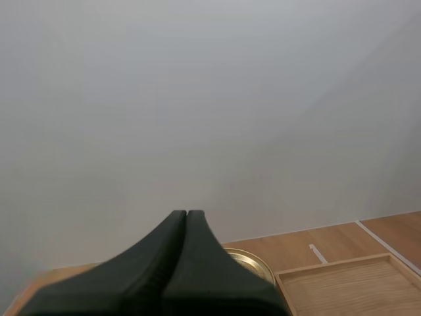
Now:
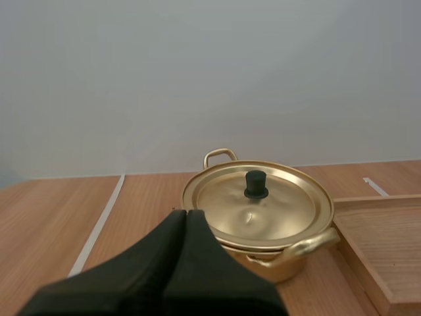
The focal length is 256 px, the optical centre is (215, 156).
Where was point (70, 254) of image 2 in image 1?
out of view
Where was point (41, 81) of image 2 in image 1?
[63, 195]
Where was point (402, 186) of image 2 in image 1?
[335, 251]
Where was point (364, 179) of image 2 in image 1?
[310, 246]
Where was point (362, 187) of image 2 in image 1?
[308, 254]
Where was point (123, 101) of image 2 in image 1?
[125, 203]
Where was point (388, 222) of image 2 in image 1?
[319, 286]
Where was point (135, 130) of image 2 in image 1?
[135, 222]
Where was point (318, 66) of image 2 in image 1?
[266, 168]
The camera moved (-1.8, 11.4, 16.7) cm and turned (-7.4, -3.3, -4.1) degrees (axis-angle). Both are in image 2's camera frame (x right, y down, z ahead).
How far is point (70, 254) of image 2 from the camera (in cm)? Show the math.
In image 1: out of view, so can't triangulate
Depth ≈ 32.1 cm
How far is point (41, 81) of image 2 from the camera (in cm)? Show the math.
In image 1: (63, 195)
Lens distortion: small
With the camera's turn undone = (63, 195) rotated by (7.4, 3.3, 4.1) degrees = (82, 151)
Disparity in y = 151 − 81 = 70 px
Pixels from centre = 151 − 156 = -5 px
Depth = (focal length × move down − pixels from centre × move ahead) ÷ disparity = (256 × 11.4 − (-5) × 16.7) ÷ 70 = (2918.4 − (-83.5)) ÷ 70 = 3001.9 ÷ 70 = 42.9 cm
